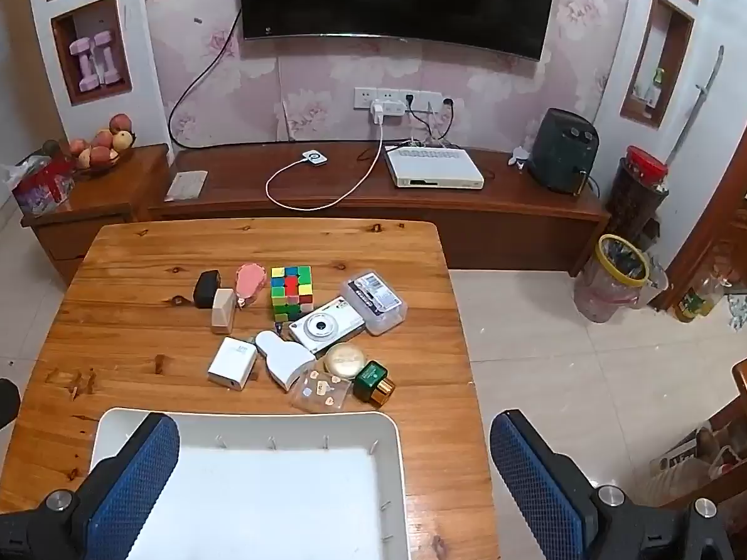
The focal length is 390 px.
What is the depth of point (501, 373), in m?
1.197
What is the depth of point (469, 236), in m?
1.322
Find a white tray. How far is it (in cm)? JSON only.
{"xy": [272, 548], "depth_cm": 33.9}
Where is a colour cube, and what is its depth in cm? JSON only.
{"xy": [290, 282], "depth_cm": 50.0}
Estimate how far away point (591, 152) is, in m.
1.124
